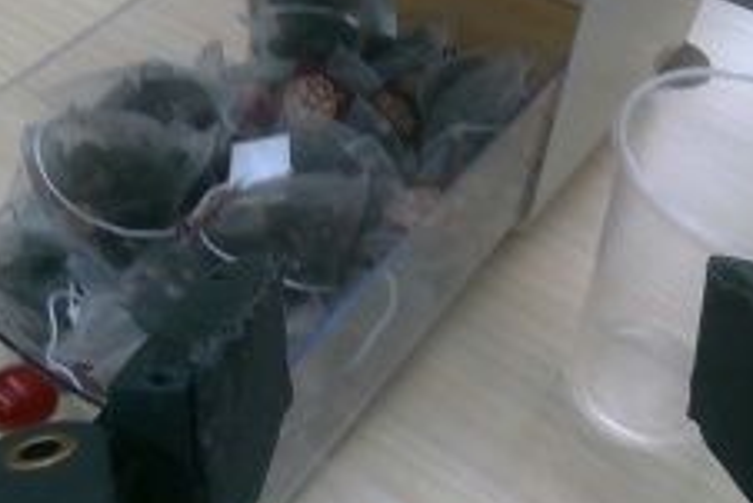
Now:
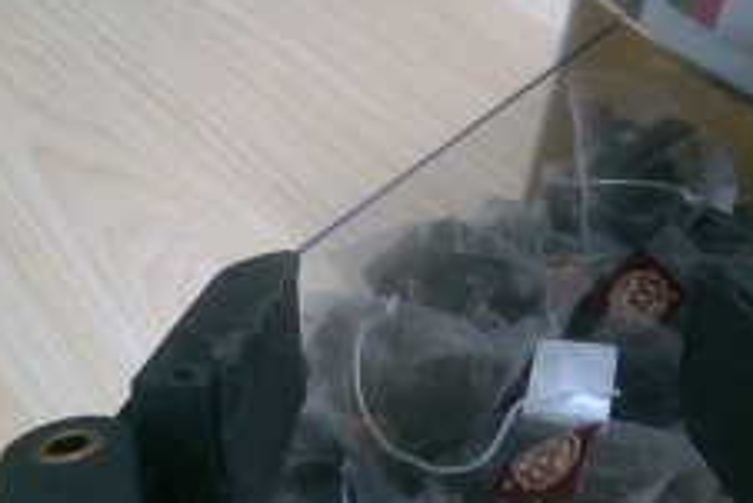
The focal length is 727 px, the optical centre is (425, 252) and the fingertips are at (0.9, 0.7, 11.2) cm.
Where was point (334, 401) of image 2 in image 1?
[47, 207]
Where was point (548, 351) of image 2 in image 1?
[241, 152]
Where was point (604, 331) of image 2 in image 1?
[283, 128]
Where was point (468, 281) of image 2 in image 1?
[172, 107]
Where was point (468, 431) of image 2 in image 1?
[162, 208]
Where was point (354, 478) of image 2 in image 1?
[80, 269]
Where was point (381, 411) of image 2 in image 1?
[82, 199]
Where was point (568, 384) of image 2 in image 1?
[255, 172]
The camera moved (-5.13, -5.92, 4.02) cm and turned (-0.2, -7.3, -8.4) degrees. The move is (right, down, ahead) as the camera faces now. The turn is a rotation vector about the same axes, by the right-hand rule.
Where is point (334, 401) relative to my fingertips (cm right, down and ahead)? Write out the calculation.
In image 1: (47, 207)
Lens distortion: small
Without the rotation = (47, 207) rotated by (0.2, 7.3, 8.4) degrees = (168, 162)
Parallax in y = 162 - 401 = -239 px
Pixels from centre = 162 - 252 = -90 px
Depth = (focal length · move down - pixels from centre · move ahead) / parallax = (727 · (-5.92) - (-90) · 4.02) / (-239) = (-4303.84 - (-361.8)) / (-239) = -3942.04 / (-239) = 16.5 cm
Right of the camera = (x - centre x) · depth / focal length = (334 - 425) · 16.5 / 727 = -2.1 cm
Down from the camera = (y - centre y) · depth / focal length = (401 - 252) · 16.5 / 727 = 3.4 cm
Offset = (right, down, depth) - fingertips = (-2.1, 3.4, 16.5) - (0.9, 0.7, 11.2) = (-3.0, 2.7, 5.3) cm
Between the fingers? no
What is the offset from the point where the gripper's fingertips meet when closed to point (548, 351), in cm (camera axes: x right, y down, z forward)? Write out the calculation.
In image 1: (241, 152)
Lens distortion: small
Without the rotation = (241, 152) rotated by (0.2, 7.3, 8.4) degrees = (353, 133)
Parallax in y = 133 - 351 = -218 px
Pixels from centre = 133 - 252 = -119 px
Depth = (focal length · move down - pixels from centre · move ahead) / parallax = (727 · (-5.92) - (-119) · 4.02) / (-218) = (-4303.84 - (-478.38)) / (-218) = -3825.46 / (-218) = 17.5 cm
Right of the camera = (x - centre x) · depth / focal length = (548 - 425) · 17.5 / 727 = 3.0 cm
Down from the camera = (y - centre y) · depth / focal length = (351 - 252) · 17.5 / 727 = 2.4 cm
Offset = (right, down, depth) - fingertips = (3.0, 2.4, 17.5) - (0.9, 0.7, 11.2) = (2.1, 1.7, 6.3) cm
Between the fingers? no
